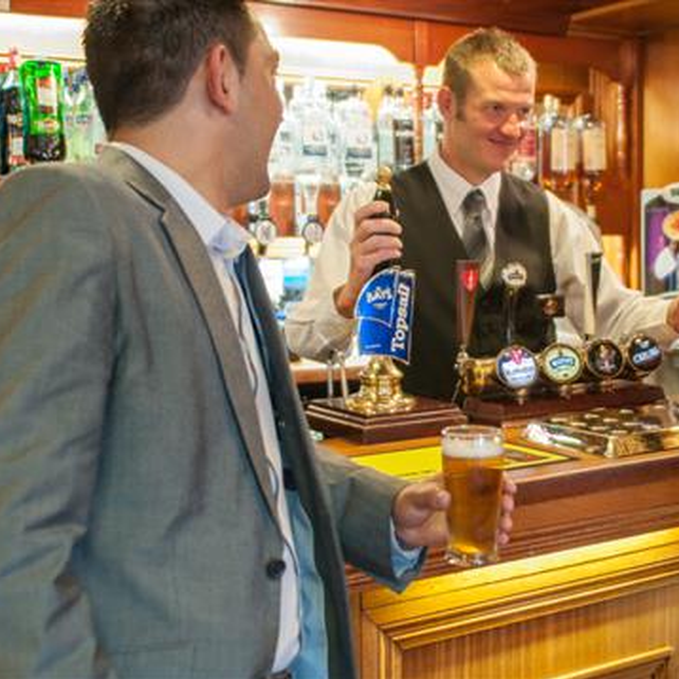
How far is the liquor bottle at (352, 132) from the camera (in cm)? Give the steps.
Edge pixels: (352, 95), (360, 180)
Real span ≈ 33.0 cm
Span in pixels = √((360 − 352)² + (180 − 95)²) = 85 px
Focal length ≈ 1170 px
Depth = focal length × real span ÷ span in pixels = 1170 × 33.0 ÷ 85 = 454.2 cm
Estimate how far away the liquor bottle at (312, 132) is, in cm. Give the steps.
Edge pixels: (311, 78), (319, 174)
Real span ≈ 36.7 cm
Span in pixels = √((319 − 311)² + (174 − 78)²) = 96 px
Depth = focal length × real span ÷ span in pixels = 1170 × 36.7 ÷ 96 = 447.3 cm
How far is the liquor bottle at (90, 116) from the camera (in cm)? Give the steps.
Edge pixels: (80, 84), (96, 153)
Real span ≈ 24.8 cm
Span in pixels = √((96 − 80)² + (153 − 84)²) = 71 px
Depth = focal length × real span ÷ span in pixels = 1170 × 24.8 ÷ 71 = 408.7 cm
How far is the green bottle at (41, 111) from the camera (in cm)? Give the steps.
Edge pixels: (40, 59), (45, 161)
Real span ≈ 34.6 cm
Span in pixels = √((45 − 40)² + (161 − 59)²) = 102 px
Depth = focal length × real span ÷ span in pixels = 1170 × 34.6 ÷ 102 = 396.9 cm
